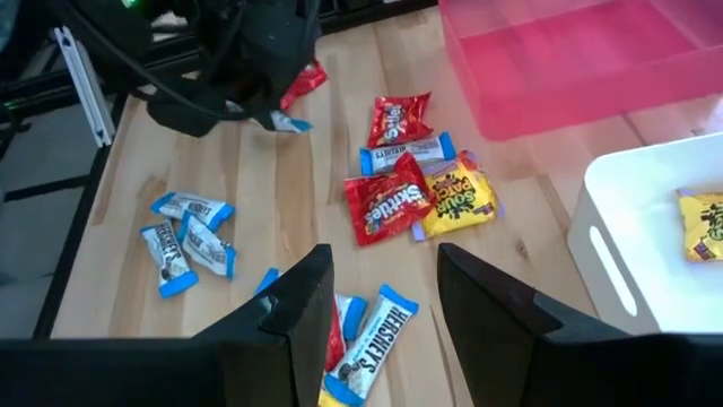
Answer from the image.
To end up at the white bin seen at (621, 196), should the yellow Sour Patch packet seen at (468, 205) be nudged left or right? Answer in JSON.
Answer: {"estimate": "right"}
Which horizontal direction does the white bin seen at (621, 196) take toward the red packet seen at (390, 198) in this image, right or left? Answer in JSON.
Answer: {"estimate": "left"}
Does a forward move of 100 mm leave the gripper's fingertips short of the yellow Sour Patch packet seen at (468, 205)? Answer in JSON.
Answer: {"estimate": true}
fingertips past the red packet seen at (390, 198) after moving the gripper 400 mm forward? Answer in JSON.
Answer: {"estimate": true}
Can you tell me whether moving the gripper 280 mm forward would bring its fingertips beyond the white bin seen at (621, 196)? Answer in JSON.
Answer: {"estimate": true}
